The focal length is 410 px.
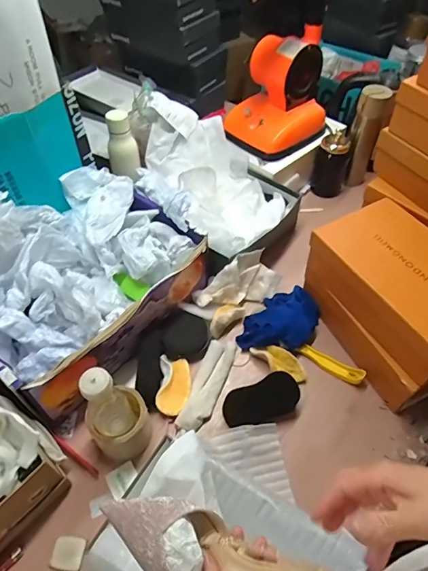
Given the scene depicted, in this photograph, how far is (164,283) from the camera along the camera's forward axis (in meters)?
0.688

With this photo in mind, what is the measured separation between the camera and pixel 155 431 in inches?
25.62

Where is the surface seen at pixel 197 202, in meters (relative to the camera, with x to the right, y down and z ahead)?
(-0.033, -0.164, 0.809)

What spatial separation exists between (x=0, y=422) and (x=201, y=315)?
1.185ft

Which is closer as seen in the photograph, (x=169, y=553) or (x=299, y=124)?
(x=169, y=553)

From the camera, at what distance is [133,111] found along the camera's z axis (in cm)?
89.8

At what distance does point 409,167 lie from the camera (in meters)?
0.705

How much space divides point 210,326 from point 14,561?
442 millimetres

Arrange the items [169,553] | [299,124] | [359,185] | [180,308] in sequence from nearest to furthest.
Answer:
[169,553]
[180,308]
[299,124]
[359,185]

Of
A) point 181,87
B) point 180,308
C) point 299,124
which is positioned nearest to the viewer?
point 180,308

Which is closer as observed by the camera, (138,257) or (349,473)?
(349,473)

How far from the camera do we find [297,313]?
29.02 inches

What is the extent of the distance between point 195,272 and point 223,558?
1.558 ft

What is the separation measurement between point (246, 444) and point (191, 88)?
36.84 inches

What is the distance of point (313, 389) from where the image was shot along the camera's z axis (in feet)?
2.281

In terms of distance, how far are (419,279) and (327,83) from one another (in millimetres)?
702

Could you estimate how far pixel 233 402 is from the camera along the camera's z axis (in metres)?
0.664

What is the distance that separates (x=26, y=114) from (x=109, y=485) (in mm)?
584

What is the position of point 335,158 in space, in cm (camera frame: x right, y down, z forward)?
(28.3, -29.6, 94.3)

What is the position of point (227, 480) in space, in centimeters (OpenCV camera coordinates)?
(1.8, 25.8, 53.9)

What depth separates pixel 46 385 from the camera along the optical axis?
1.861ft

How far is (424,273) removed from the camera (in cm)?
62.1

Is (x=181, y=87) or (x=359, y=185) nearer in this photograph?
(x=359, y=185)
